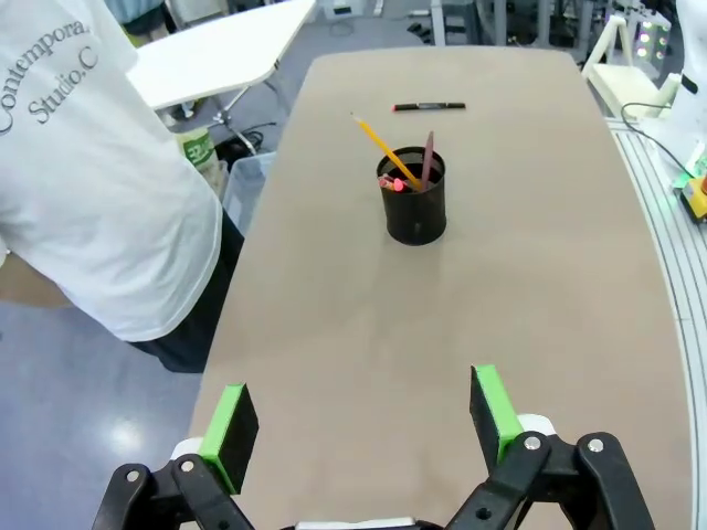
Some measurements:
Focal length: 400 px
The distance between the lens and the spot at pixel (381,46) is 2594 mm.
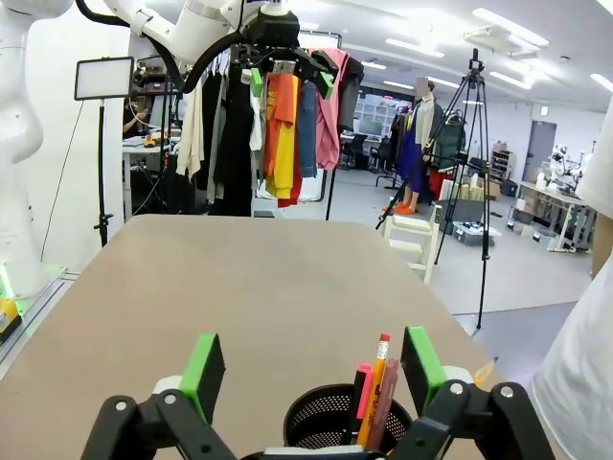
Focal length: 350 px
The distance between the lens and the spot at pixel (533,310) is 2393 mm.
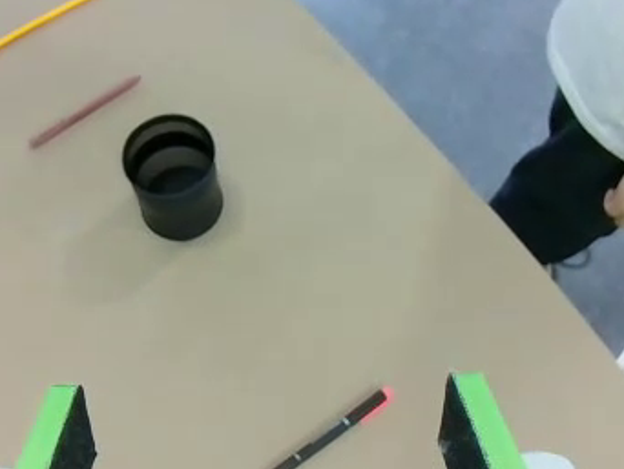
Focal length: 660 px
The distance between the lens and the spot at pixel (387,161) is 677 mm.
